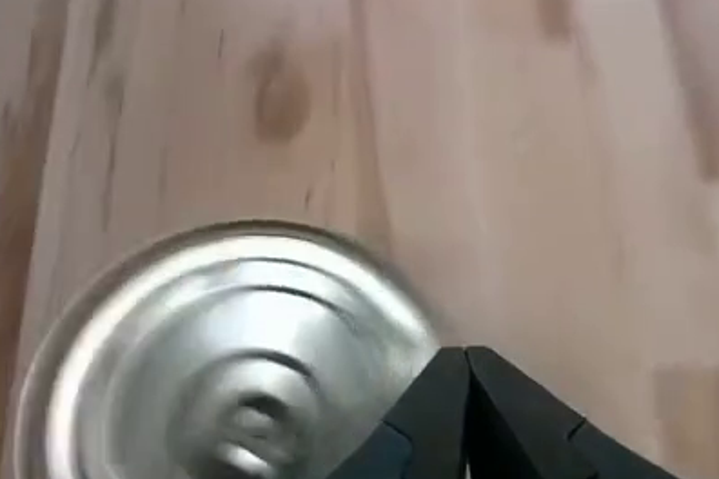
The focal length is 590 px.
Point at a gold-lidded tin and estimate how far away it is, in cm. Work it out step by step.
Pixel: (236, 351)
Edges: (29, 368), (436, 348)
Size in pixels = √((436 - 29)² + (368 - 348)²) = 407 px
Actual size ≈ 10.6 cm
Distance from the camera = focal length × actual size / size in pixels = 590 × 10.6 / 407 = 15.4 cm
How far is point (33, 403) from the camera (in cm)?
14.6
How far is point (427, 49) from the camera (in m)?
0.211
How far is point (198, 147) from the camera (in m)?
0.179
